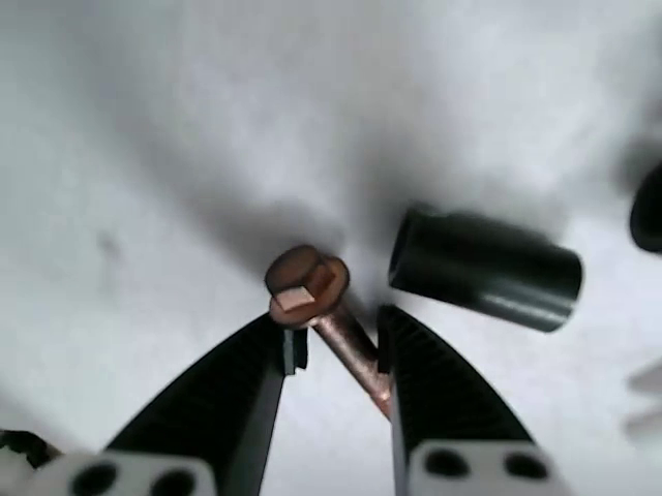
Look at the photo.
> What's the z-distance of pixel (54, 86) from the camera? Tell me briefly.
Maybe 11.1cm.
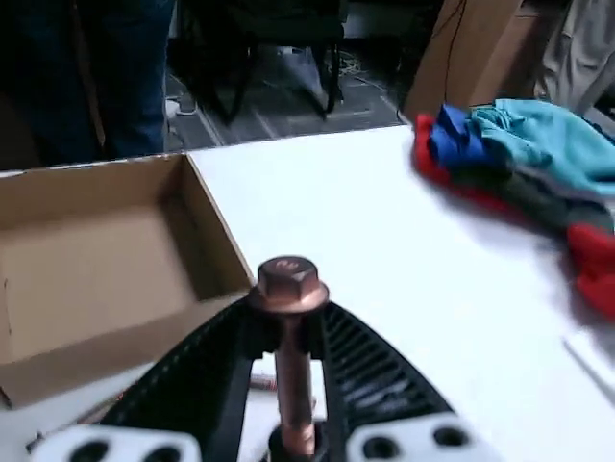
> What's the z-distance of pixel (602, 389) from the camera? Tell me briefly.
Maybe 34.1cm.
